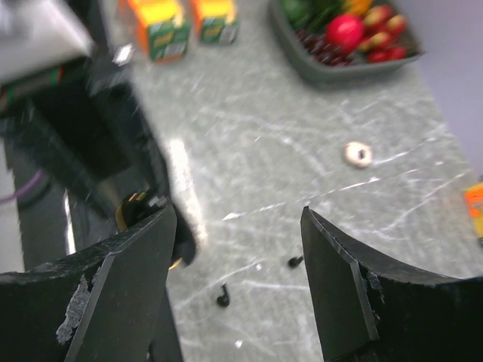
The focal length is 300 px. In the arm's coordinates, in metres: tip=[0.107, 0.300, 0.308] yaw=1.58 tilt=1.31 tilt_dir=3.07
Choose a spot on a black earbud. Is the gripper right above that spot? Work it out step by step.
Black earbud: at (223, 299)
Where the gripper would land: (185, 276)
Offset right in the picture ≈ 0.054 m
Offset up in the picture ≈ -0.029 m
Picture right, in the arm's axes = (cos(yaw), sin(yaw)) = (cos(1.58), sin(1.58)) = (-0.009, 1.000)
Picture up, in the arm's axes = (-sin(yaw), cos(yaw)) = (-1.000, -0.009)
Move = offset right * picture right + offset up * picture up = 0.054 * (-0.009, 1.000) + (-0.029) * (-1.000, -0.009) = (0.029, 0.054) m
New position = tip + move = (0.107, 0.300) + (0.029, 0.054) = (0.136, 0.354) m
Length of the move = sqrt(0.029^2 + 0.054^2) = 0.061 m
Lined up (within 0.02 m)? 0.061 >= 0.02, so no
